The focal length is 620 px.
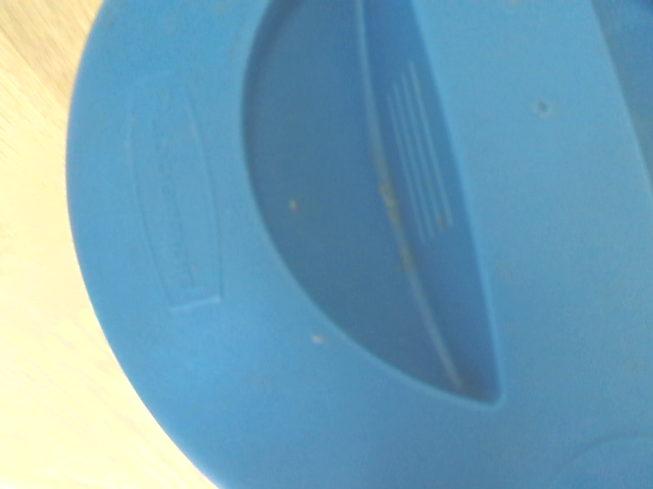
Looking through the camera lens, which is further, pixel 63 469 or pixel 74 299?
pixel 63 469

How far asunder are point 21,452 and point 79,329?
0.116 m

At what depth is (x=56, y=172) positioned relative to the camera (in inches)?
12.51

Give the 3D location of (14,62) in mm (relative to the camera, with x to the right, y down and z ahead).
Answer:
(-143, -81, 285)

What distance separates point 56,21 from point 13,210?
102mm

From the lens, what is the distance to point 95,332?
38.0 cm

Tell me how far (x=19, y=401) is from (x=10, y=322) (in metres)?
0.066

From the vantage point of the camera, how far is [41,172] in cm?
31.6

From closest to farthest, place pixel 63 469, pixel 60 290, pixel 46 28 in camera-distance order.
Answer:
pixel 46 28 → pixel 60 290 → pixel 63 469

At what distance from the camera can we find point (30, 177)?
0.317 m

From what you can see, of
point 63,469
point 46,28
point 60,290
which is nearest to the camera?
point 46,28

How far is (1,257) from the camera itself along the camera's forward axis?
1.100 ft

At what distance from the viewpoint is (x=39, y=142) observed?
0.307 m

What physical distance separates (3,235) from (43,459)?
0.187 meters

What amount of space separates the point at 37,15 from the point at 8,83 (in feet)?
0.116

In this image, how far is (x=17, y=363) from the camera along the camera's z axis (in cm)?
37.8

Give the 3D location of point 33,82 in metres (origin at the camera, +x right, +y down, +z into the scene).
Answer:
(-0.138, -0.074, 0.292)

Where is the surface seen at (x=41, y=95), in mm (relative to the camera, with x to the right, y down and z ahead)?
(-135, -68, 295)

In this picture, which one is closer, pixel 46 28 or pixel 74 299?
pixel 46 28

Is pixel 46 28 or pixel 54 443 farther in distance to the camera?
pixel 54 443

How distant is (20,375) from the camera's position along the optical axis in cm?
38.4

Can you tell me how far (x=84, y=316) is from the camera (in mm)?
372

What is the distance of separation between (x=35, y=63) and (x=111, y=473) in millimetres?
304
